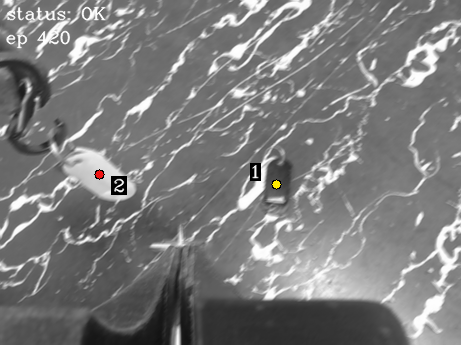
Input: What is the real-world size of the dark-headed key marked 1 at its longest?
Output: 1.8 in
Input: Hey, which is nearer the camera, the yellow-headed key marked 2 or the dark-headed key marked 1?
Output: the yellow-headed key
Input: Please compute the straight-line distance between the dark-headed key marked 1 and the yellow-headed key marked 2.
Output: 6.2 in
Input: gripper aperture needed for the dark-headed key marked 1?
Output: 0.8 in
